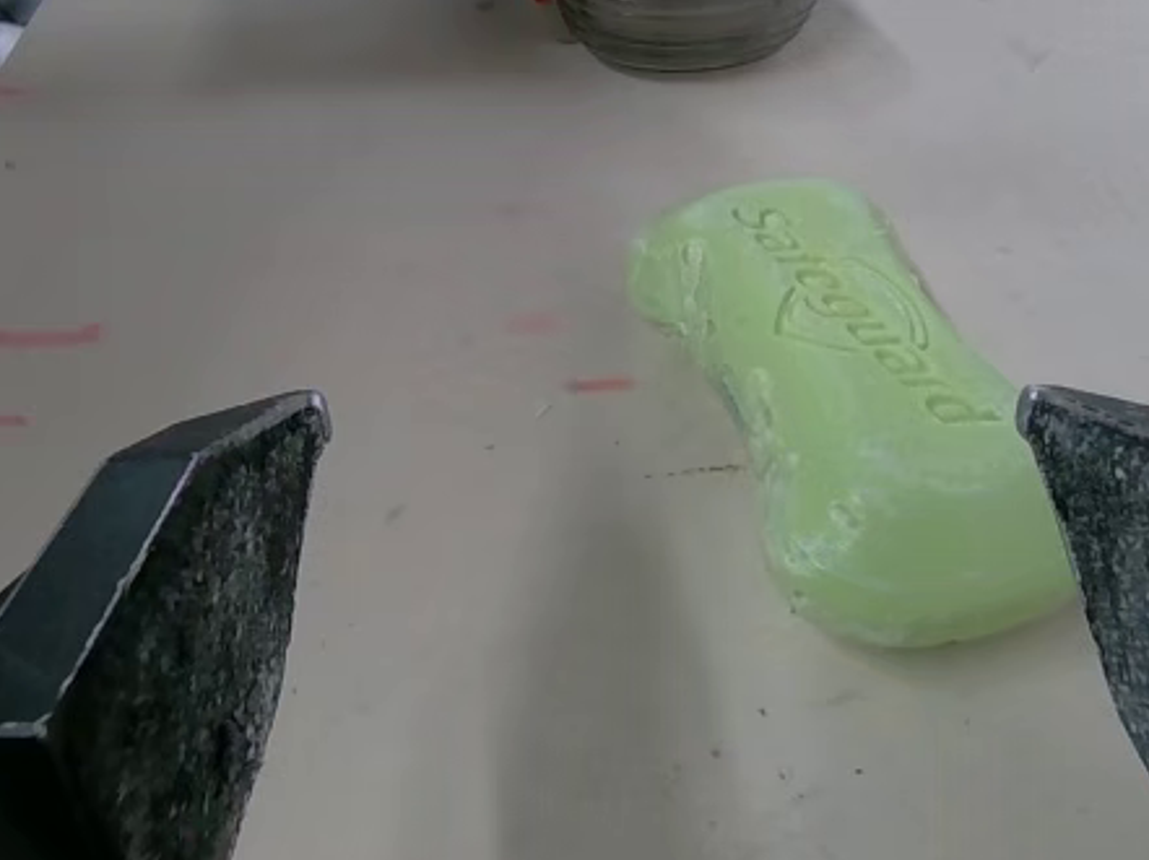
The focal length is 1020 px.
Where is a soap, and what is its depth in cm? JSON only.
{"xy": [864, 404], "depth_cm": 14.5}
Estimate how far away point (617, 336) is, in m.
0.183
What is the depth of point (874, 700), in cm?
13.1
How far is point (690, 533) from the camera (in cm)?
15.0
